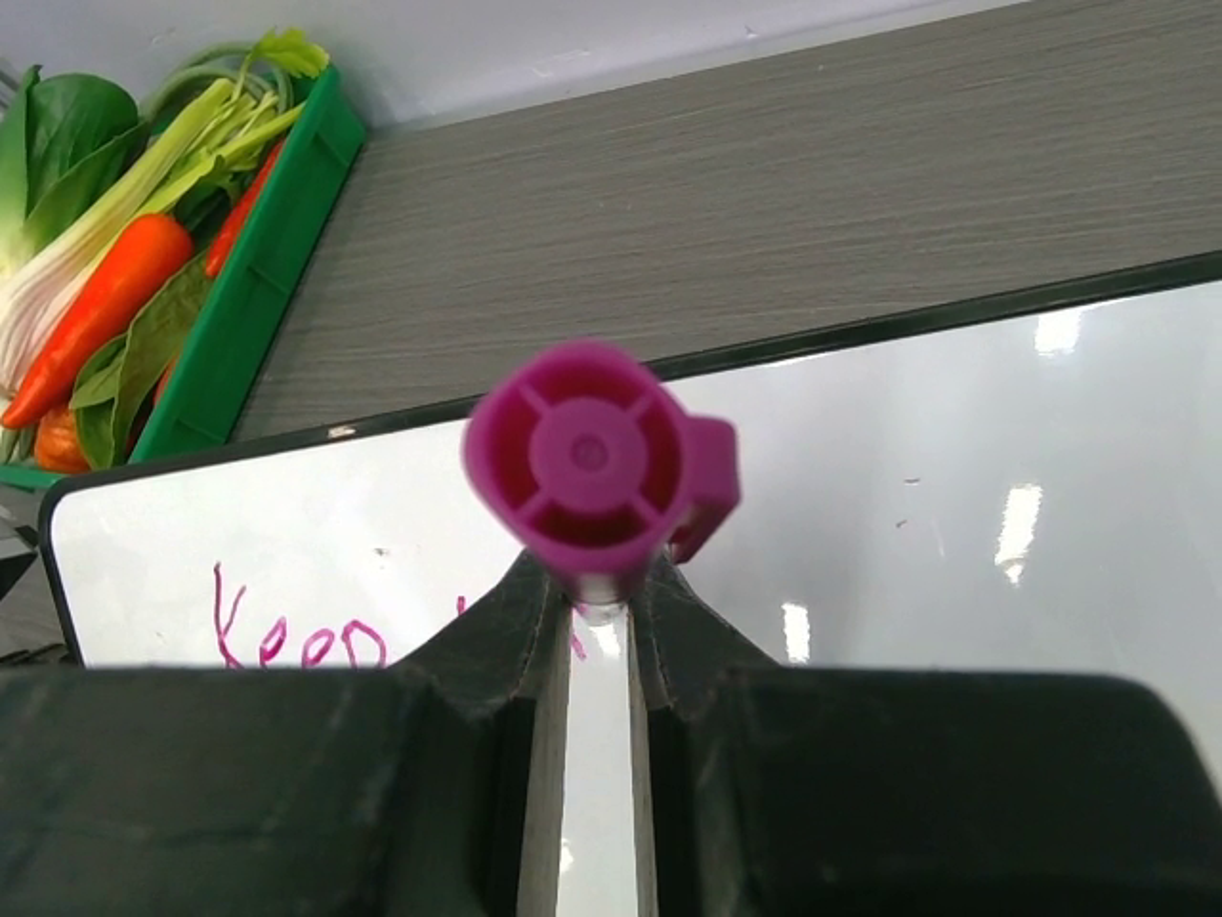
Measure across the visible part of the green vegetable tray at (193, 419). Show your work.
Real span ~ 5.4 cm
Opposite edges: (225, 263), (291, 294)
Span in the image = sqrt((291 - 225)**2 + (294 - 263)**2) = 73 px
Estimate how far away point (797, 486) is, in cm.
17.5
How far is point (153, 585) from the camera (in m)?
0.26
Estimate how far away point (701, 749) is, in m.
0.05
